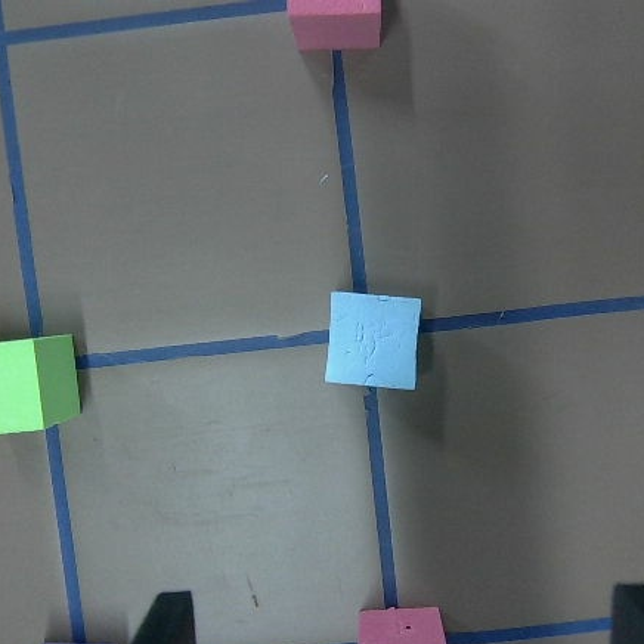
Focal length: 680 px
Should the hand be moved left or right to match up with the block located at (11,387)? left
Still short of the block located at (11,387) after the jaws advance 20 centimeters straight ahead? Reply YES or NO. YES
